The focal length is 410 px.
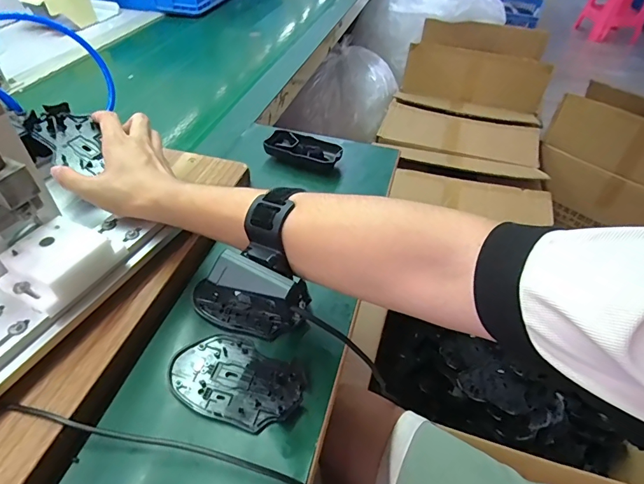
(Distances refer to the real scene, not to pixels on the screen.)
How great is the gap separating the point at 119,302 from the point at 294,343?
166mm

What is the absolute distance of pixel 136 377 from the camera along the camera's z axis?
35.6 centimetres

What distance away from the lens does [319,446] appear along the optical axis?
0.329 m

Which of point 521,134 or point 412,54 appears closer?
point 521,134

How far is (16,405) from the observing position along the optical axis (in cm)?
30.9

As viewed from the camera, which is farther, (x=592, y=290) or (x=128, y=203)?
(x=128, y=203)

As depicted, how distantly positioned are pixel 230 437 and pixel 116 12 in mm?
1174

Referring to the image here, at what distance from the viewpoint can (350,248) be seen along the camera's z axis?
0.938ft

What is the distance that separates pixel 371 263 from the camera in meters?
0.284

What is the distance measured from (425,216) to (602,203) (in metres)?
1.387

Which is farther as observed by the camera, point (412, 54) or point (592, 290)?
point (412, 54)

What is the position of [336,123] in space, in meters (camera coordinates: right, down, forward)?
(0.052, -0.408, 1.425)

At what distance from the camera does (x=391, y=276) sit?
280mm

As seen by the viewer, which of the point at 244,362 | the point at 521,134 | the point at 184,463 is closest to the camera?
the point at 184,463

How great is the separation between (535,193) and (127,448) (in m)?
1.097

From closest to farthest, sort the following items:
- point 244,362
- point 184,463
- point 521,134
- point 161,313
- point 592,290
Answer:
point 592,290, point 184,463, point 244,362, point 161,313, point 521,134

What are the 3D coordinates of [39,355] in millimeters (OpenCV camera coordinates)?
(-234, 94, 340)

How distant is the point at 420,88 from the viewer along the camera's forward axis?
5.188 ft

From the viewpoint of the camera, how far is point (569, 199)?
4.609ft

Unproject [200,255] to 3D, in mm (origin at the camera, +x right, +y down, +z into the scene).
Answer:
(-136, 15, 463)

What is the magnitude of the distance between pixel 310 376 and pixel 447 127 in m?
1.213

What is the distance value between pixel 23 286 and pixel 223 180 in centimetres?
25.0

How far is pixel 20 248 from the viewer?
0.341 meters
